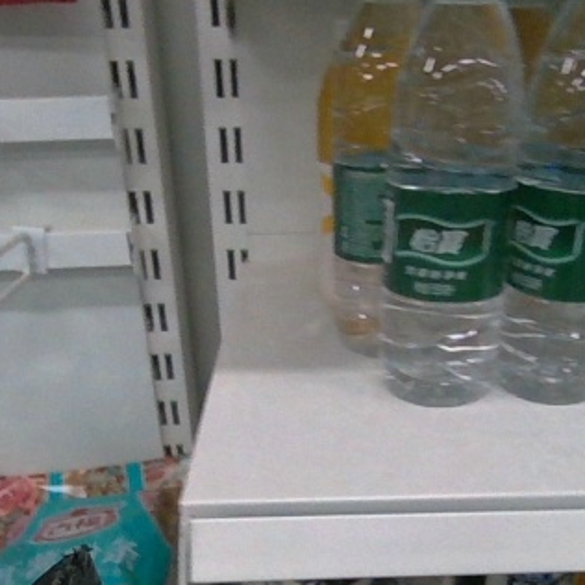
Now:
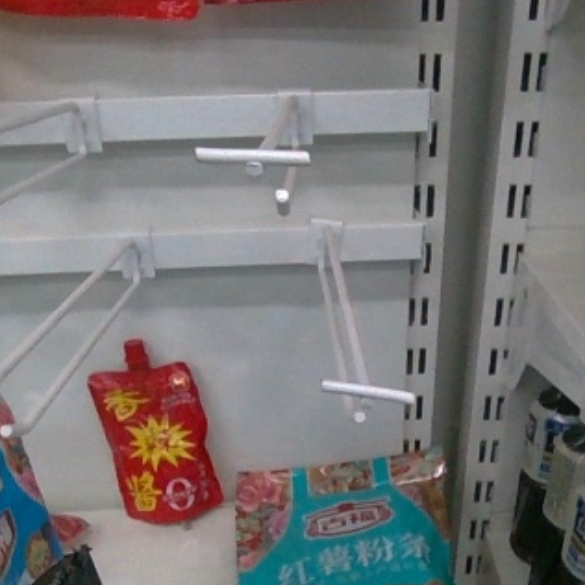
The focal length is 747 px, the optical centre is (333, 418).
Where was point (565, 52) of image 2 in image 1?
[254, 58]
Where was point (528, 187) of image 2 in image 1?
[242, 193]
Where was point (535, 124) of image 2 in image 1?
[238, 130]
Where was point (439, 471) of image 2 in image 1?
hidden
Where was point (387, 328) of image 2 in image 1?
[125, 334]
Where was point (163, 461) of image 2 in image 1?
out of view
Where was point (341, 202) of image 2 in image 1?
[53, 209]
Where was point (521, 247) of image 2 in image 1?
[245, 252]
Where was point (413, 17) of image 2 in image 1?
[95, 25]
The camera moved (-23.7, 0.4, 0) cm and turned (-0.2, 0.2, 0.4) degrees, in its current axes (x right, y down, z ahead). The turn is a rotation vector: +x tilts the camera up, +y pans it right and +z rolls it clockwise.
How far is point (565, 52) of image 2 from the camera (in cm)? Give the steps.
Match in image 1: (254, 58)
Lens distortion: small
Without the rotation = (254, 58) rotated by (0.2, -0.2, -0.4) degrees = (249, 55)
Disparity in x = 249 - 565 = -316 px
Pixels from centre = 249 - 333 = -84 px
Depth = (focal length * move right - pixels from centre * move ahead) / disparity = (747 * (-23.7) - (-84) * 0) / (-316) = (-17703.9 - 0) / (-316) = -17703.9 / (-316) = 56.0 cm
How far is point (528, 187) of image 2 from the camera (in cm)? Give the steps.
Match in image 1: (242, 193)
Lens distortion: small
Without the rotation = (242, 193) rotated by (0.2, -0.2, -0.4) degrees = (238, 191)
Disparity in x = 238 - 528 = -290 px
Pixels from centre = 238 - 333 = -95 px
Depth = (focal length * move right - pixels from centre * move ahead) / disparity = (747 * (-23.7) - (-95) * 0) / (-290) = (-17703.9 - 0) / (-290) = -17703.9 / (-290) = 61.0 cm
